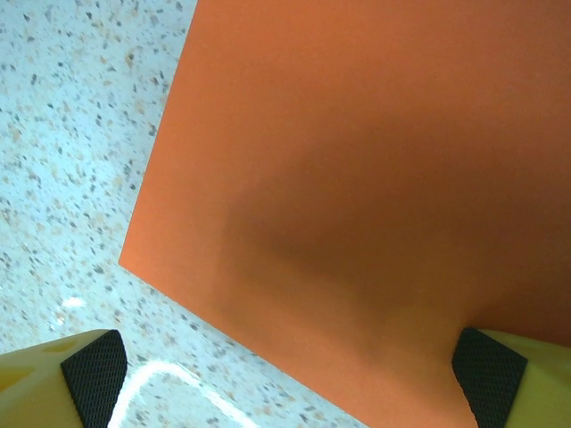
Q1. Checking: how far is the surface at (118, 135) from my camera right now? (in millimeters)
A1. Roughly 123 mm from the viewpoint.

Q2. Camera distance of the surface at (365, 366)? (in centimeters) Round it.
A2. Its depth is about 10 cm.

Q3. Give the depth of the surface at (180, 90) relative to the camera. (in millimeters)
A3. Approximately 112 mm.

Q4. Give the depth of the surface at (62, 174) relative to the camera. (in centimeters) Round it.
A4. About 13 cm.

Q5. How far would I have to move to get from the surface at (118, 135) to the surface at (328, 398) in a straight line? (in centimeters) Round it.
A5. Looks like 11 cm.

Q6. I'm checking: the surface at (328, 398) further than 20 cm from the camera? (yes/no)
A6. No.

